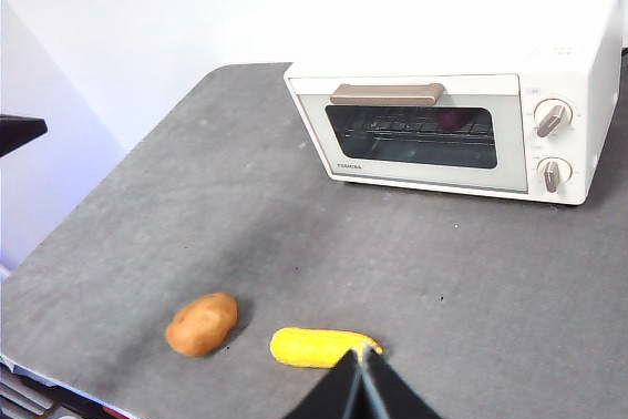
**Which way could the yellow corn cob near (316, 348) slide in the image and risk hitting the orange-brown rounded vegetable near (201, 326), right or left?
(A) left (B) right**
A

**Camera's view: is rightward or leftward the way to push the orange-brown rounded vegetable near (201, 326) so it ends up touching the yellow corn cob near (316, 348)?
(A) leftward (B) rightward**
B

